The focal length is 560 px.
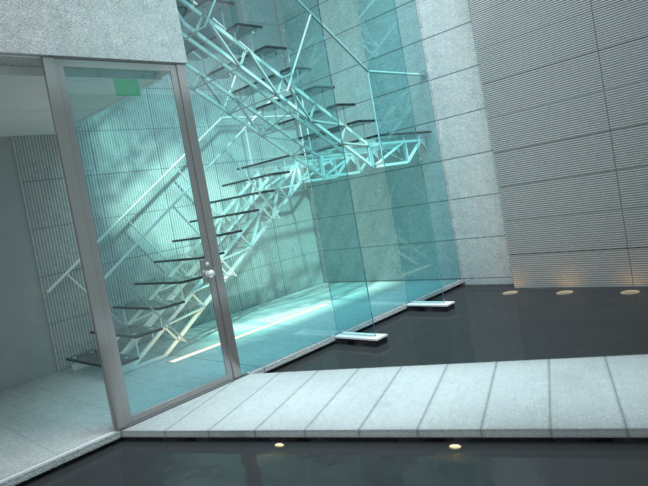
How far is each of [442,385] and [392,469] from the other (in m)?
0.75

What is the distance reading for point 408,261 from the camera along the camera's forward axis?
4930 mm

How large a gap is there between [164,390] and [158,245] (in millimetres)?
848

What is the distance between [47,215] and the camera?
4.78m

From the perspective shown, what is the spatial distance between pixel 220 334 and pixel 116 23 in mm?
1970

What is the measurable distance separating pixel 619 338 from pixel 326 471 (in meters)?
2.01

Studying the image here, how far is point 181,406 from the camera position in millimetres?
3271

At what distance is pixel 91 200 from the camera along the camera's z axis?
3.07 m

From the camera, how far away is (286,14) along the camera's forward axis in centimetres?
418

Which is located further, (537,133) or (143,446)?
(537,133)

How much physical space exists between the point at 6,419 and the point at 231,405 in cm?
162

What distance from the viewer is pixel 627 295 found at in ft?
13.8

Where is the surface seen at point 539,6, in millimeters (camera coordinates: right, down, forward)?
(1757, -1774, 4574)

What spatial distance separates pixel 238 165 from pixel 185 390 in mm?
1483

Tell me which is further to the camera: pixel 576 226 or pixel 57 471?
pixel 576 226

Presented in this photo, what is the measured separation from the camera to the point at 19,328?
456 cm

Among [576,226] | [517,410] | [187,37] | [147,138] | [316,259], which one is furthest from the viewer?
[576,226]

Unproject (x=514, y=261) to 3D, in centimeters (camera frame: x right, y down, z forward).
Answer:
(172, 34, 507)

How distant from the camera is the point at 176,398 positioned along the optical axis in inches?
131

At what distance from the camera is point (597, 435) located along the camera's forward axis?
2.16 metres

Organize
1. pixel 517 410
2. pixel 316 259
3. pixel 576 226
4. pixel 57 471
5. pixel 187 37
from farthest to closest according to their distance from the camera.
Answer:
pixel 576 226 → pixel 316 259 → pixel 187 37 → pixel 57 471 → pixel 517 410

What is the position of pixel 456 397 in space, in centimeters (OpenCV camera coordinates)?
(64, 84, 269)
